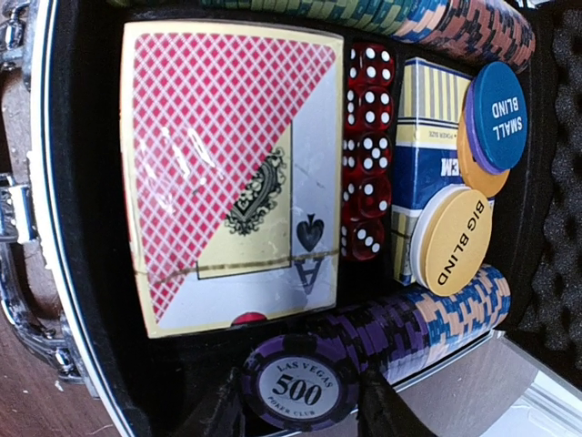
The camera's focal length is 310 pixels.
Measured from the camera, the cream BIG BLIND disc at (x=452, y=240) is 0.113m away.
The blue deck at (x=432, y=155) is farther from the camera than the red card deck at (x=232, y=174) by 0.028m.
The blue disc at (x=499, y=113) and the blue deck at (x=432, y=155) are 0.040m apart.
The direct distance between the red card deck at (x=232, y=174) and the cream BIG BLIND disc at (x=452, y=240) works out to 0.088m.
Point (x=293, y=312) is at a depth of 0.100m.
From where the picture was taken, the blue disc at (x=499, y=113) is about 0.106m away.
